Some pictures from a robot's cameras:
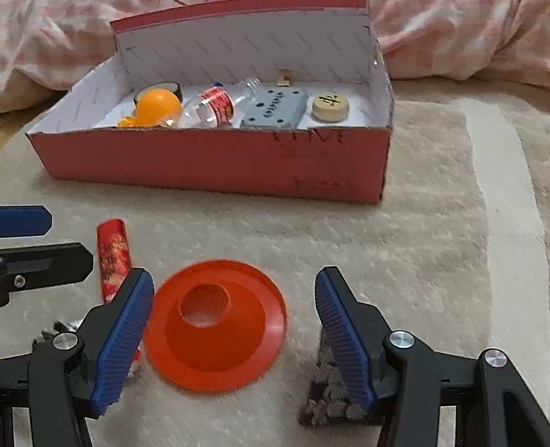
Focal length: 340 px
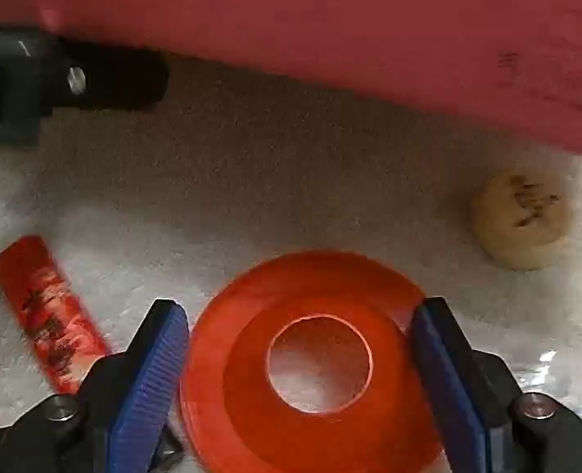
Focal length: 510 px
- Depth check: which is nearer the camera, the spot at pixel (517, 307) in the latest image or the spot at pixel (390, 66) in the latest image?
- the spot at pixel (390, 66) in the latest image
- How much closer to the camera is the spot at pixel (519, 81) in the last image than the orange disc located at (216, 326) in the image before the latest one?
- 63 mm
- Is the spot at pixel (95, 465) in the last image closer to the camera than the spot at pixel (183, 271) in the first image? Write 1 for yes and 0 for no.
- 1
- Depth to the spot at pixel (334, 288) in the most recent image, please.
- 132 mm
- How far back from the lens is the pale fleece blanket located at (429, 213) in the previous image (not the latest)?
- 191 mm
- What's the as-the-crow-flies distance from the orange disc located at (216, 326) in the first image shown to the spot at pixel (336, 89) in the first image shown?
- 248 mm
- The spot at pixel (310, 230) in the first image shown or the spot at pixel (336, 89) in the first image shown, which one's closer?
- the spot at pixel (310, 230) in the first image shown
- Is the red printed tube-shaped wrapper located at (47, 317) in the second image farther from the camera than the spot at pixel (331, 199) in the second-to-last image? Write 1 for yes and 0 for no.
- 0
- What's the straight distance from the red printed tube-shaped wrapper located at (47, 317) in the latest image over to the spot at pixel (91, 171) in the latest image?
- 58 mm
